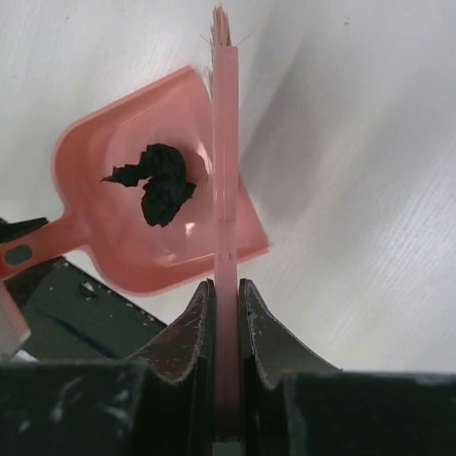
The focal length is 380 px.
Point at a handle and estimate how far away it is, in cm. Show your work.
Location: (59, 237)
Opposite edges: (28, 233), (40, 262)
Size in the image = √((40 − 28)² + (262 − 233)²) = 31 px
Actual size ≈ 2.2 cm
Depth = focal length × actual size ÷ size in the image = 380 × 2.2 ÷ 31 = 27.0 cm
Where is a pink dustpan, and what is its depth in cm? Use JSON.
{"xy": [146, 260], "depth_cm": 31.0}
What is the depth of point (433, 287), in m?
0.268
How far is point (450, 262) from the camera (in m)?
0.260
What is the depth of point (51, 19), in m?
0.295
